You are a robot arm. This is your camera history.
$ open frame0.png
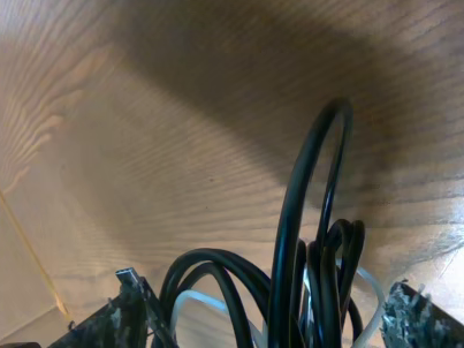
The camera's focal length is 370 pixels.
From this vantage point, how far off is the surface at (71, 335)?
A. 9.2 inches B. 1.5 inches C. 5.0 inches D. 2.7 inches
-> D
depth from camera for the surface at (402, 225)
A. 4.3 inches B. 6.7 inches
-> B
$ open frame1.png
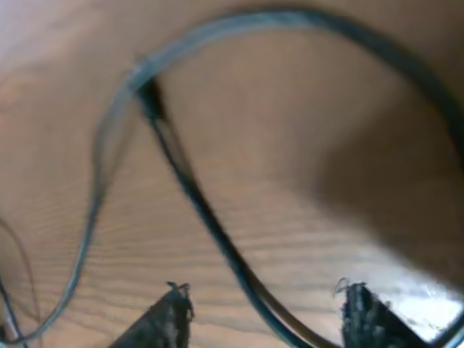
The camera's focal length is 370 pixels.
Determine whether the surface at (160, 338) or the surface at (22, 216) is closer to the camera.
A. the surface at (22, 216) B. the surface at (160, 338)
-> B
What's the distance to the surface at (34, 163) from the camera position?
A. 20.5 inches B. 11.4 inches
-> B
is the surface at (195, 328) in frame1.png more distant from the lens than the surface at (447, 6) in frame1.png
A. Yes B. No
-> A
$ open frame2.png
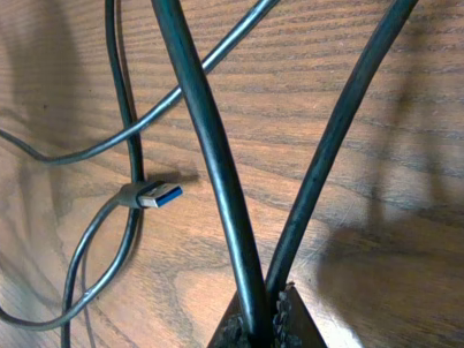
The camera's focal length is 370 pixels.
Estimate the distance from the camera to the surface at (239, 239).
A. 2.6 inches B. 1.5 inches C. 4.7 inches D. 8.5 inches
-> A
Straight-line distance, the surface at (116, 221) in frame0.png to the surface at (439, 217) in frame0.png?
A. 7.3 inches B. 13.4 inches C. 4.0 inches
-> B
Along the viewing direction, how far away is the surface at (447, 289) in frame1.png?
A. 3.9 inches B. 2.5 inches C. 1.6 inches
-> A
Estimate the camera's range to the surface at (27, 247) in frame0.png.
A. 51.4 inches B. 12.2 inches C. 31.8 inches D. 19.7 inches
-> C
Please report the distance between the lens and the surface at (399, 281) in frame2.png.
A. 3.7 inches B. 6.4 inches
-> A
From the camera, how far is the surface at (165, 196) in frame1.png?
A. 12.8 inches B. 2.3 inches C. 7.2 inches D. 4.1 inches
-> C
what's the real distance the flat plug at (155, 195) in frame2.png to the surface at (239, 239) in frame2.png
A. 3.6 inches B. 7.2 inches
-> A
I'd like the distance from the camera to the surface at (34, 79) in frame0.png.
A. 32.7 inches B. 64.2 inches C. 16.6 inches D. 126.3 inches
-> C
